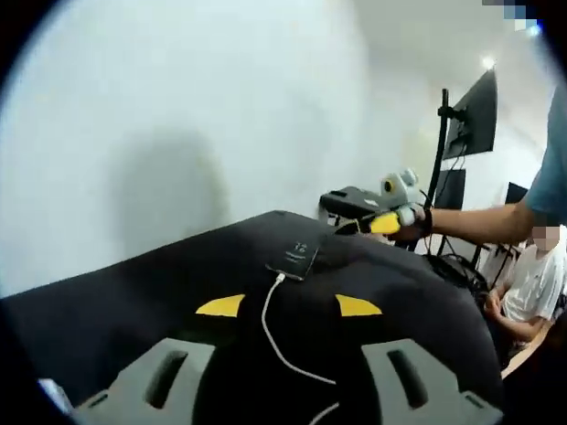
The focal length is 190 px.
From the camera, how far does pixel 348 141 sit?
1.273 meters

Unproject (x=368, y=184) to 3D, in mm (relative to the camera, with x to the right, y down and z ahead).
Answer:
(966, -324, 2051)

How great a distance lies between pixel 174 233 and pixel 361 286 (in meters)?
0.382

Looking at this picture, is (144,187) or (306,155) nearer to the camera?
(144,187)

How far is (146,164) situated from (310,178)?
72.8cm

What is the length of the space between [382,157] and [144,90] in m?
2.216

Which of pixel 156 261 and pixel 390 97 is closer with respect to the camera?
pixel 156 261

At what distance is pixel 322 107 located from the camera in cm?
76.8

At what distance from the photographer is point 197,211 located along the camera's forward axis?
385mm

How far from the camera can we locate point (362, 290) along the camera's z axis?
0.318 m

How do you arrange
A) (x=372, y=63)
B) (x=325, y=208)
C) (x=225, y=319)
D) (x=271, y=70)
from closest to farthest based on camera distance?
1. (x=225, y=319)
2. (x=271, y=70)
3. (x=325, y=208)
4. (x=372, y=63)

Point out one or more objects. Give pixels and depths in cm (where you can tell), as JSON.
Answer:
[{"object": "cable", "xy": [272, 343]}, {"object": "black table", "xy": [156, 284], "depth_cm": 22.8}, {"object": "phone", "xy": [294, 260], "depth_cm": 37.5}]

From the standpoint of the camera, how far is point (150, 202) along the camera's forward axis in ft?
0.911

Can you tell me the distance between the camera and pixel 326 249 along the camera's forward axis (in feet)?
1.506

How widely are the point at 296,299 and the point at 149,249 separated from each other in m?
0.280

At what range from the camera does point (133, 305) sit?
174mm

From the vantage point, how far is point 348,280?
0.346 m

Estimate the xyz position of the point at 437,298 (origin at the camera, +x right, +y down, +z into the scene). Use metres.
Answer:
(0.337, 0.190, 0.292)
